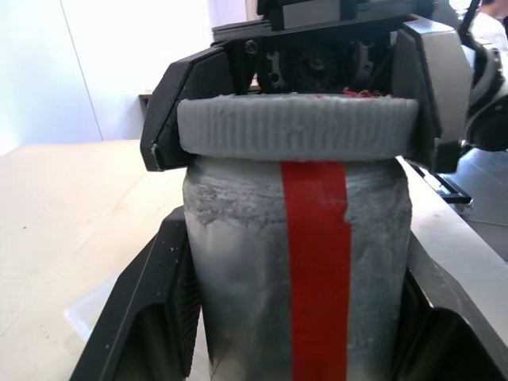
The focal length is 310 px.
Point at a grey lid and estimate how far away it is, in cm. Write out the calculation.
Position in the image: (300, 127)
Edge pixels: (178, 127), (413, 127)
Apparent size = 413 - 178 = 235 px
True size: about 4.5 cm
Depth = focal length * true size / apparent size = 310 * 4.5 / 235 = 5.9 cm
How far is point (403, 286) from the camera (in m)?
0.064
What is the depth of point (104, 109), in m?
0.877
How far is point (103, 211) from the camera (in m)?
0.372
